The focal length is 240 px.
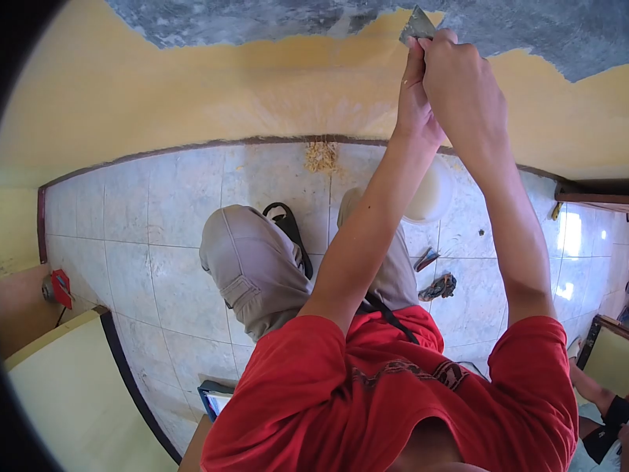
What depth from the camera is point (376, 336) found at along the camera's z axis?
43.5 centimetres

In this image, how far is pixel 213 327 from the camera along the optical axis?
92.1 centimetres

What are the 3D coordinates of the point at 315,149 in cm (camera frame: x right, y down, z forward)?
(-0.3, -29.1, 78.5)

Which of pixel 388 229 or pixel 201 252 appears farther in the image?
pixel 201 252

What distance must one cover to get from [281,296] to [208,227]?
15.4 centimetres

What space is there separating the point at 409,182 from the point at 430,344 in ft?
1.244

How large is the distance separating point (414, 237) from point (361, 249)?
57.1 cm

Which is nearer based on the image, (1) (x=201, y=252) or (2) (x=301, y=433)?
(2) (x=301, y=433)

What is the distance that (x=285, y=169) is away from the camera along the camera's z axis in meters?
0.823

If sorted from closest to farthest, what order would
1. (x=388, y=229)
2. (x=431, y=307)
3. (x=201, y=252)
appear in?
(x=388, y=229)
(x=201, y=252)
(x=431, y=307)

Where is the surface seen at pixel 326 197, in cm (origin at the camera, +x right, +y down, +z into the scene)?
(4.1, -12.9, 81.1)

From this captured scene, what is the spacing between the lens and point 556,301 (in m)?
0.760

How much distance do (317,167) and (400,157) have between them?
0.557 metres

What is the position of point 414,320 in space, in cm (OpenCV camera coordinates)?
(22.0, 19.1, 48.5)

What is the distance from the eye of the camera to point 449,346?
84.5cm

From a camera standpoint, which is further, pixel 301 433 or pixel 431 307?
pixel 431 307

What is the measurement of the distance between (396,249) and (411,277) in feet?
0.265

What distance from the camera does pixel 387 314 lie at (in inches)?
19.06

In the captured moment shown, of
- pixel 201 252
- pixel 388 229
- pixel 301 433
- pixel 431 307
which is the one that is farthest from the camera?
pixel 431 307

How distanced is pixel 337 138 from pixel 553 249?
1.165m

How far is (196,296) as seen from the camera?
0.918 m

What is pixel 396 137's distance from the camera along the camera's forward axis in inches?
10.44

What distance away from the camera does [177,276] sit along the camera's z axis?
3.039 feet
